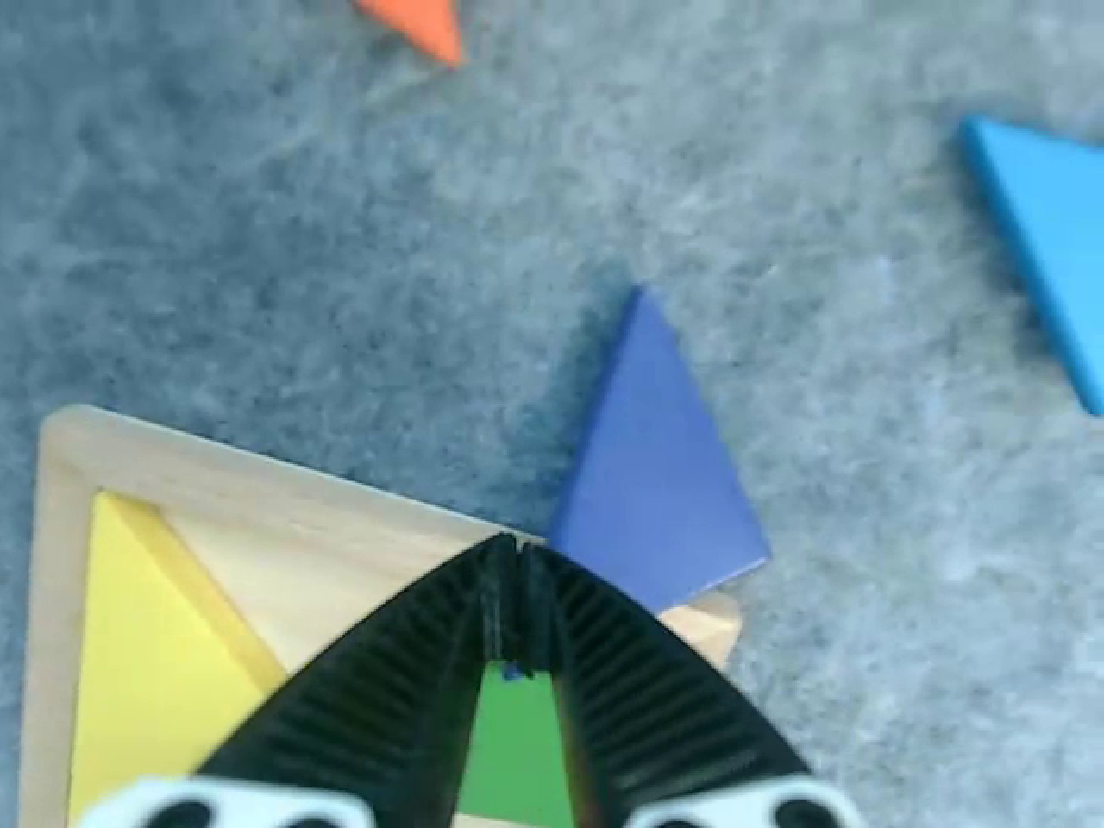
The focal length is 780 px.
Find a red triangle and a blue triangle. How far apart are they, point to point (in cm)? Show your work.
Red triangle: at (426, 25), depth ≈ 10.3 cm
Blue triangle: at (658, 516), depth ≈ 12.9 cm
Difference in the image plane ≈ 7.6 cm
Depth difference = 12.9 − 10.3 = 2.6 cm
Total distance = √(difference in the image plane² + depth difference²) = √(7.6² + 2.6²) = 8.0 cm
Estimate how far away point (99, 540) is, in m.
0.13
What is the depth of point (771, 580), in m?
0.14
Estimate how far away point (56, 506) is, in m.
0.13
